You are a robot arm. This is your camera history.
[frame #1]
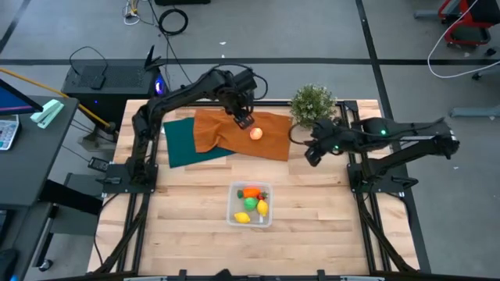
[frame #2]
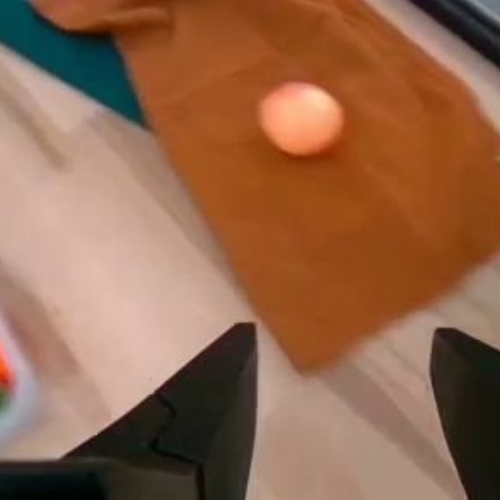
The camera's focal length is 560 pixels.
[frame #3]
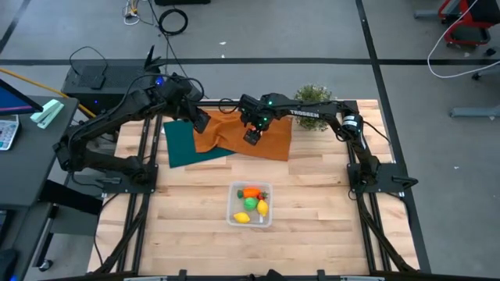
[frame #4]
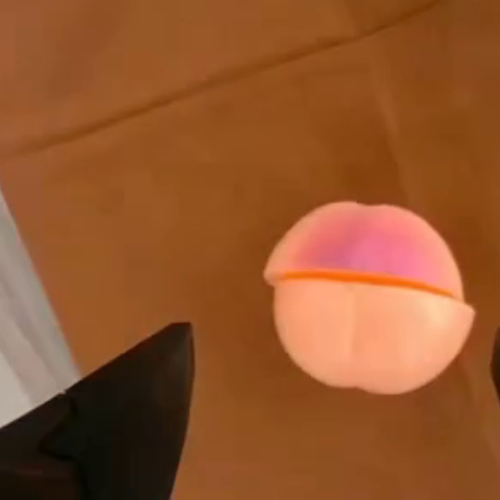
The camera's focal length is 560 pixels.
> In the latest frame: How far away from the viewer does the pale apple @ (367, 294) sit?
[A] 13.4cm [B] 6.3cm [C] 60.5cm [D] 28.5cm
A
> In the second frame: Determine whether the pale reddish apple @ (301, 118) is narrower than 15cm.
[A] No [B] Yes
B
